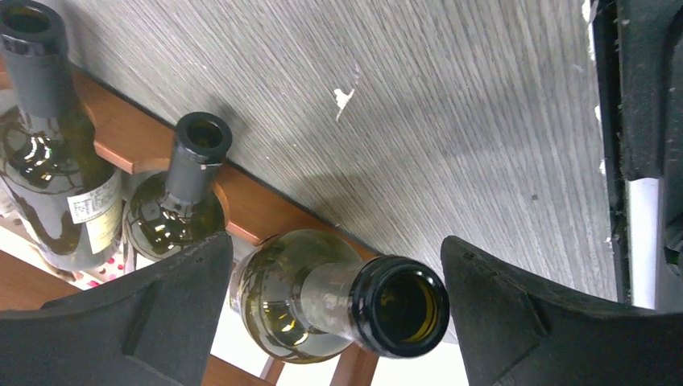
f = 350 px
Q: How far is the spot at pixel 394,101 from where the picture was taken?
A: Approximately 159 mm.
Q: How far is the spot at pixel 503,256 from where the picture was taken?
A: Approximately 220 mm.
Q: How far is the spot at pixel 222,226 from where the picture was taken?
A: Approximately 250 mm.
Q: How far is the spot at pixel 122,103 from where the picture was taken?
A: Approximately 232 mm.
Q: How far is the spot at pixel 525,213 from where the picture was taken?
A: Approximately 183 mm.
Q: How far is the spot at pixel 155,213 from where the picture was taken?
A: Approximately 240 mm.
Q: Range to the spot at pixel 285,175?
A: Approximately 243 mm.
